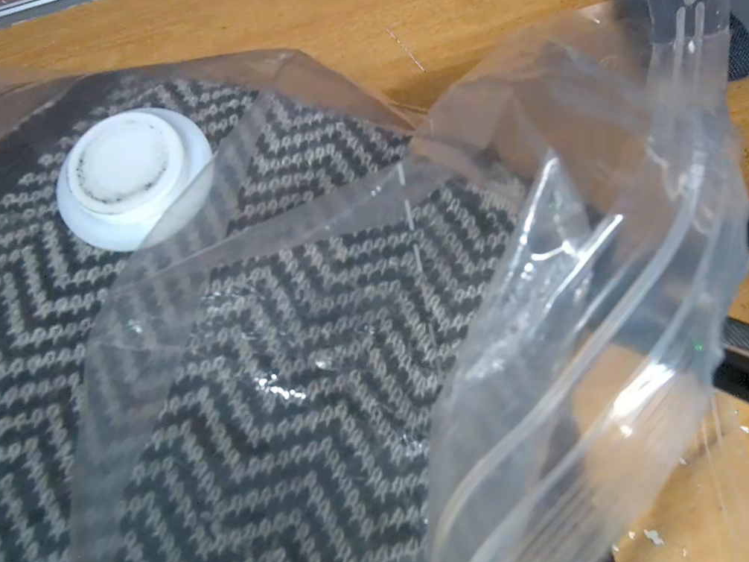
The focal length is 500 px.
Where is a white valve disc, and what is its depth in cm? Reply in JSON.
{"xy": [132, 176], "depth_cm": 16.4}
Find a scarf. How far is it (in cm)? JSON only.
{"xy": [232, 409], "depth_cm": 14.9}
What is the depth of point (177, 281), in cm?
16.1
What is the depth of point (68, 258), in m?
0.161
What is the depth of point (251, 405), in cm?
14.9
